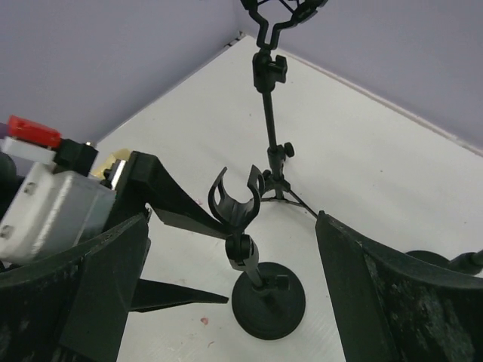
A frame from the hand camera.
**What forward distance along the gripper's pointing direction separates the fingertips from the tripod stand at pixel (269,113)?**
200 mm.

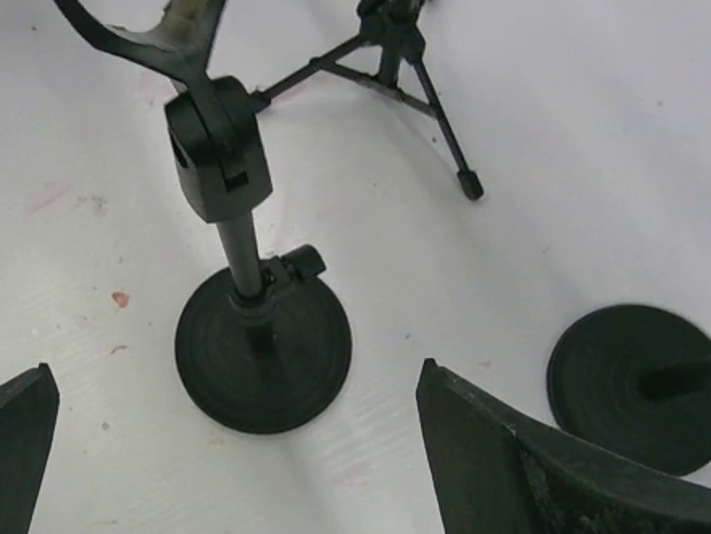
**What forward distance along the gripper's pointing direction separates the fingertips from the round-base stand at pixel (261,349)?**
158 mm.

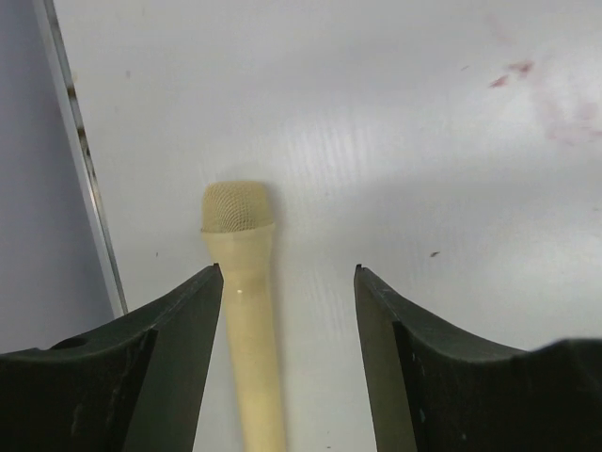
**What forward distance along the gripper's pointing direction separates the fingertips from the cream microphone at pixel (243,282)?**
44 mm.

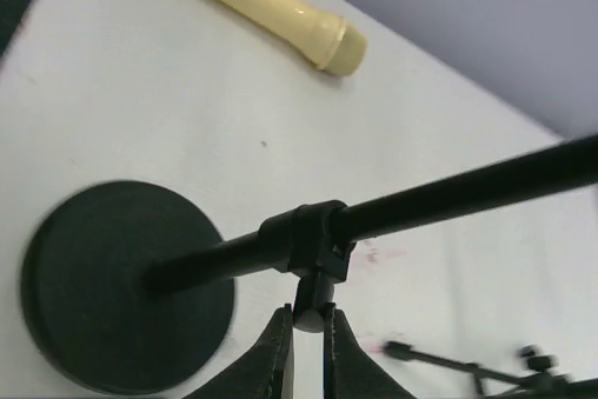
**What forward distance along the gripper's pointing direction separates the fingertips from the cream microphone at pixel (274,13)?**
342 mm.

